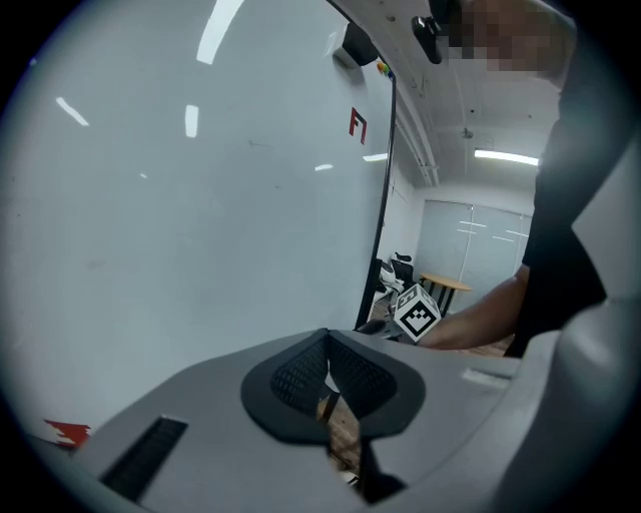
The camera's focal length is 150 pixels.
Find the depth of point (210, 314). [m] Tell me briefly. About 0.128 meters.
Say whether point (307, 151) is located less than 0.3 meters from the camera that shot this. yes
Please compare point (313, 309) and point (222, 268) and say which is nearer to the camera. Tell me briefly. Point (222, 268) sits closer.
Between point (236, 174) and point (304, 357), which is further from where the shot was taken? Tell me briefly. point (236, 174)
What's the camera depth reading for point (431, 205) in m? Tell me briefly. Maybe 2.932 meters.
